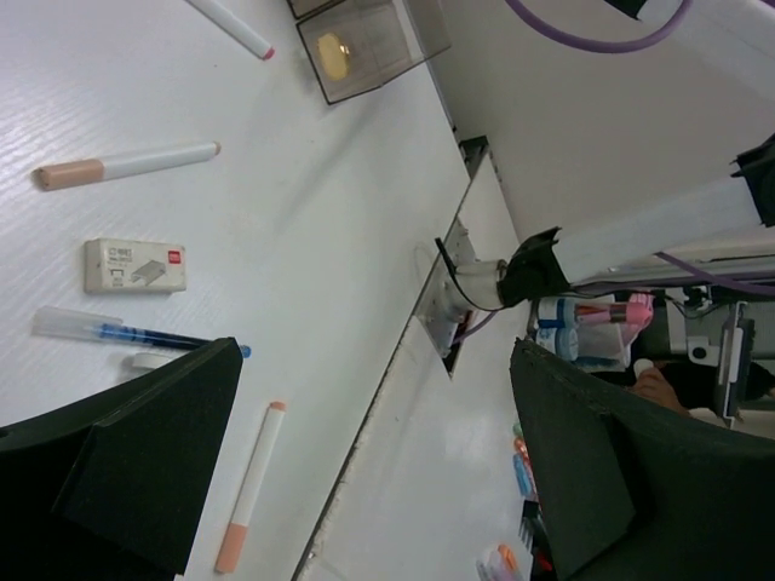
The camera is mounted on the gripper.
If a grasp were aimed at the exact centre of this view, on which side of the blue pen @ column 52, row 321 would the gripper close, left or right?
right
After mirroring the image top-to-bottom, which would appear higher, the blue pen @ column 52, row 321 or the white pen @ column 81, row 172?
the blue pen
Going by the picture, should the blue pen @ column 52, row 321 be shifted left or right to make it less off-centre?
right
